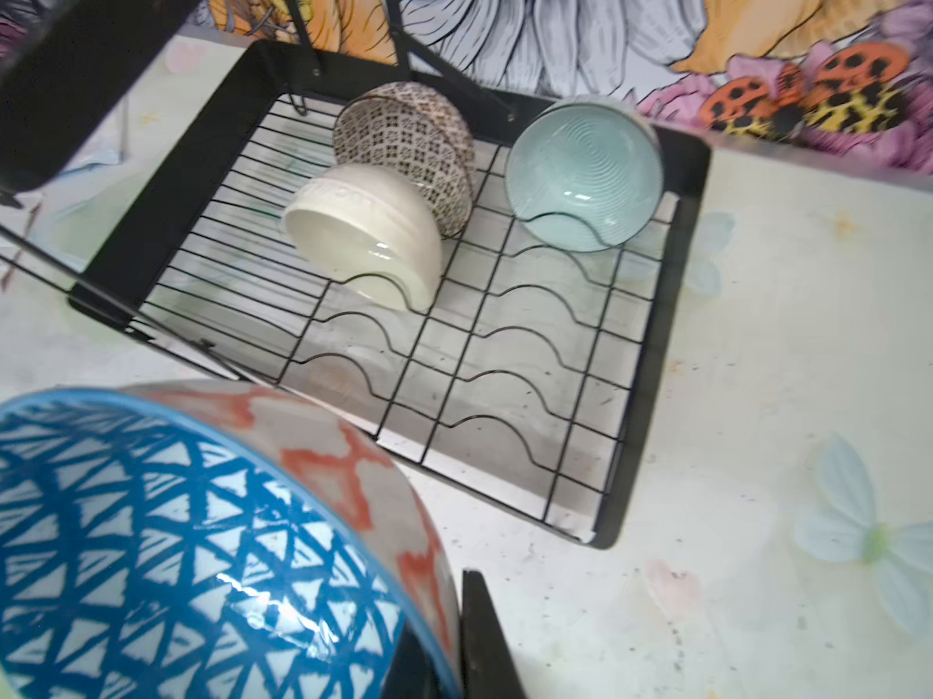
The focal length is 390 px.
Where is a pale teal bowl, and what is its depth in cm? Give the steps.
Location: (583, 176)
Edge pixels: (505, 174), (662, 174)
Apparent span = 662 - 505 = 157 px
Actual span ~ 11.1 cm
Depth = focal length * actual span / apparent span = 390 * 11.1 / 157 = 27.6 cm
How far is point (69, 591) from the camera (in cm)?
9.8
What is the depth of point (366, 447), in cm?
8.2
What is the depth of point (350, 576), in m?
0.119
